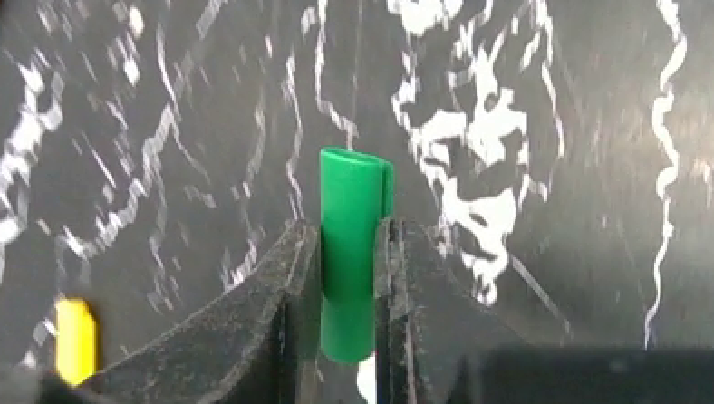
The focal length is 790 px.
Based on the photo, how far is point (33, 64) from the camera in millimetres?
369

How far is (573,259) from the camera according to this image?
26.9 centimetres

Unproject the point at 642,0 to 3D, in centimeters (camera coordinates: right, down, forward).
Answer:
(9.9, -7.0, 26.3)

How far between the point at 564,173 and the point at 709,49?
0.06m

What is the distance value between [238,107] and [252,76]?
0.046 ft

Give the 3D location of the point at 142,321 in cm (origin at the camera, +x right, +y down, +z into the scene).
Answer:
(-8.9, 4.9, 33.8)

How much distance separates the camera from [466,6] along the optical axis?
0.944 ft

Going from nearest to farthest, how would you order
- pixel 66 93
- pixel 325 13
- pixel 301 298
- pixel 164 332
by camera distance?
pixel 301 298, pixel 325 13, pixel 164 332, pixel 66 93

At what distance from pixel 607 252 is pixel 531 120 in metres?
0.05

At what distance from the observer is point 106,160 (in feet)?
1.15

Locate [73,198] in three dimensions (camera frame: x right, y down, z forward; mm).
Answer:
(-125, -2, 355)

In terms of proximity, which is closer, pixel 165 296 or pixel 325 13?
pixel 325 13

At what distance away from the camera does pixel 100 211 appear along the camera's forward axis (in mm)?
349

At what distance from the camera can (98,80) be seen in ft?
1.16

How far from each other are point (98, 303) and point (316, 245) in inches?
9.55

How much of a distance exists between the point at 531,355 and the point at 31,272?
0.36 m

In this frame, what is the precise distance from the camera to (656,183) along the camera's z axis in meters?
0.26

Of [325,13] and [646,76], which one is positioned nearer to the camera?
[646,76]

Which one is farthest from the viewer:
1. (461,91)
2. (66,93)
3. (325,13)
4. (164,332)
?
(66,93)

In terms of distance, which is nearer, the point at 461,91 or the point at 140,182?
the point at 461,91

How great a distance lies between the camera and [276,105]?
317 mm

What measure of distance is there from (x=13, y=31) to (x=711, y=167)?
0.31 metres

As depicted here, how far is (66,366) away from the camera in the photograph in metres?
0.34
